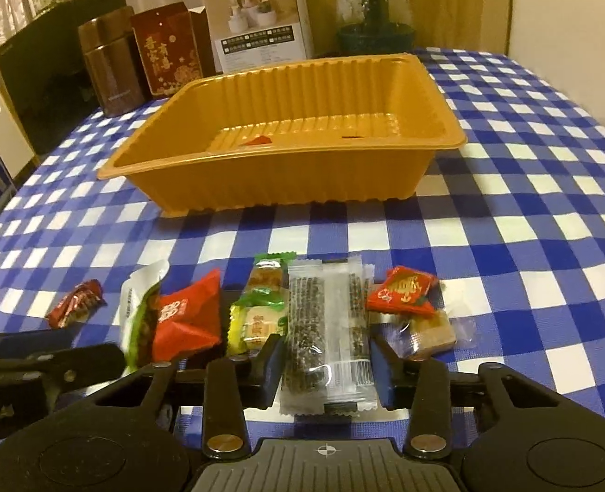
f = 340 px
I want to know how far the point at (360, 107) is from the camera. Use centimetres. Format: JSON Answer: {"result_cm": 36.4}
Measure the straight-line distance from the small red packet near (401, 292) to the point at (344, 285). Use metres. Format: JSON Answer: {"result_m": 0.033}
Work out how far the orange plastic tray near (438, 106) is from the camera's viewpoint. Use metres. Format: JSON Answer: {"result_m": 0.227}
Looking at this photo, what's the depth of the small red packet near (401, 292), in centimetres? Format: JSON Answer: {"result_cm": 16.8}
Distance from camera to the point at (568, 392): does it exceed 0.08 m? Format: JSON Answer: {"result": true}
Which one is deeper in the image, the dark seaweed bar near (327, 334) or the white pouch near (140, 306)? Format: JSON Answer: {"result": "white pouch"}
